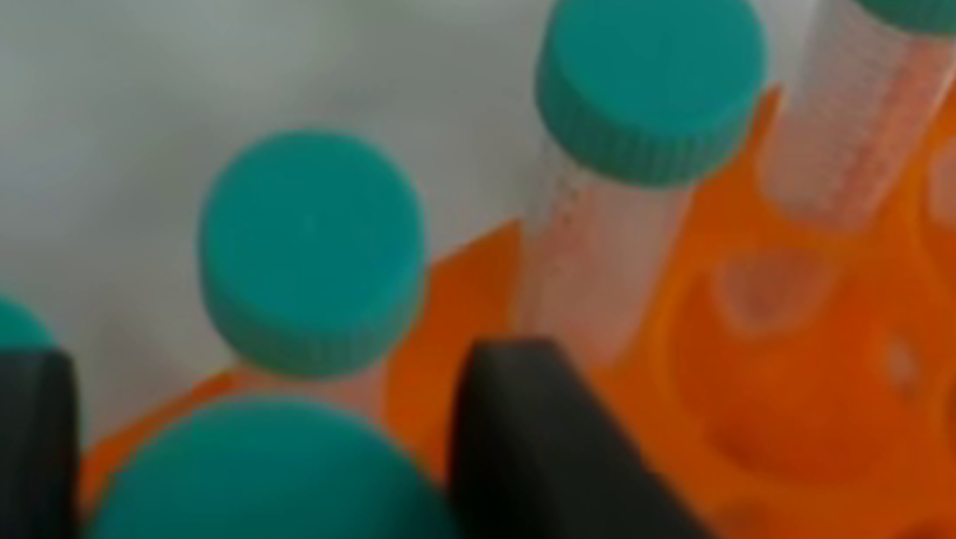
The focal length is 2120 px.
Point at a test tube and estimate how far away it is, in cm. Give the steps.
Location: (313, 232)
Opposite edges: (202, 241), (420, 292)
Size in the image = sqrt((420 - 202)^2 + (292 - 241)^2) = 224 px
Real size: about 2.0 cm
Depth = focal length * real size / size in the image = 2120 * 2.0 / 224 = 18.9 cm
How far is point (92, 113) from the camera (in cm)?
33.8
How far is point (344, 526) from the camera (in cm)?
10.4
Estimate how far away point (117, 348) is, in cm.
31.8
